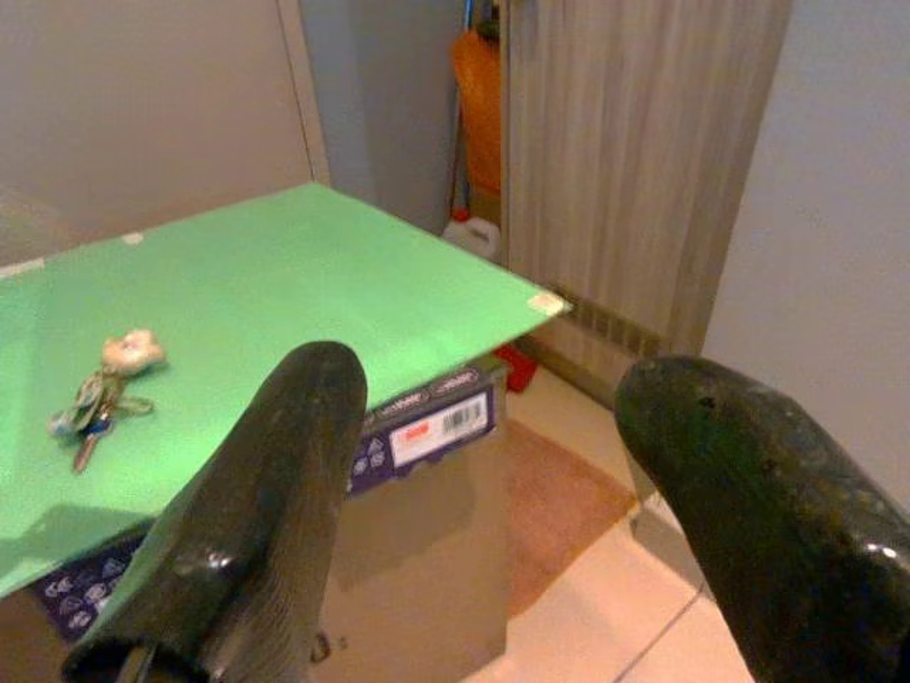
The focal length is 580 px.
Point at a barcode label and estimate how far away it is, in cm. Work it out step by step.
Pixel: (428, 434)
Opposite edges: (393, 450), (487, 409)
Span in pixels = √((487 - 393)² + (450 - 409)²) = 103 px
Physical span ≈ 7.6 cm
Distance from the camera = focal length · physical span / span in pixels = 580 · 7.6 / 103 = 42.8 cm
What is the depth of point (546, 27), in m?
0.870
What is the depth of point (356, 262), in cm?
54.7
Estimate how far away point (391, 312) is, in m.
0.464
